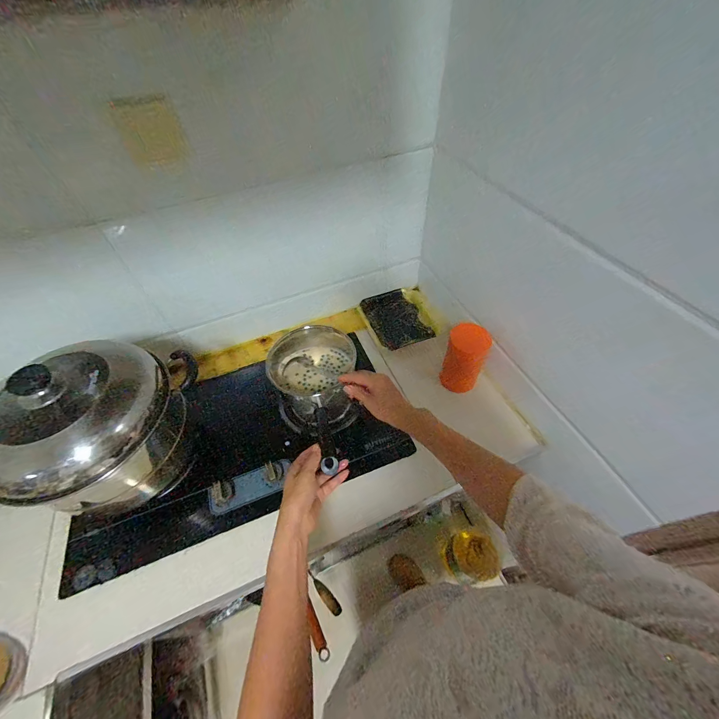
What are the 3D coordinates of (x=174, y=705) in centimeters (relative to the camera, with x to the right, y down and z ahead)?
(-50.6, 94.3, 85.8)

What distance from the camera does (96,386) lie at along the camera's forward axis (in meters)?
0.518

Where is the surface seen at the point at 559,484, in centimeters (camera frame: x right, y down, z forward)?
(42.9, 26.7, 67.4)

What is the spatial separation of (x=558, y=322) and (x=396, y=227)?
50.1cm

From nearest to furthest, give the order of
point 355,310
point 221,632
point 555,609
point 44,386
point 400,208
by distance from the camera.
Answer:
1. point 555,609
2. point 44,386
3. point 400,208
4. point 355,310
5. point 221,632

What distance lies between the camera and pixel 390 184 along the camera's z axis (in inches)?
31.77

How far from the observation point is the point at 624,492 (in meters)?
0.547

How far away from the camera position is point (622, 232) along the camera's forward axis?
40.1cm

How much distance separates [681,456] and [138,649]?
3.880 feet

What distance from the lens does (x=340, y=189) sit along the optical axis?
82.9cm

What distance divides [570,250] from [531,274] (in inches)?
3.67

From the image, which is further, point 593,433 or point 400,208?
point 400,208

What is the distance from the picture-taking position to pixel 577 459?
2.023 feet

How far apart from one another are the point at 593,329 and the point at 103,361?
0.817 m

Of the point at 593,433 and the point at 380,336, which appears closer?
the point at 593,433

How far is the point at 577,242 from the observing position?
476mm

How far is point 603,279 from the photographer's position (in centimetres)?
46.4

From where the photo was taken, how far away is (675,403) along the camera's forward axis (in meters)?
0.453

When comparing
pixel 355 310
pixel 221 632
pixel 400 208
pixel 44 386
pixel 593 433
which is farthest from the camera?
pixel 221 632

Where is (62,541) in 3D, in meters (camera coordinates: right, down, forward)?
(-0.589, 0.361, 0.623)

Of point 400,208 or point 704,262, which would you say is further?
point 400,208

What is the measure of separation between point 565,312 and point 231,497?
725 mm

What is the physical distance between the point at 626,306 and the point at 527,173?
0.261m
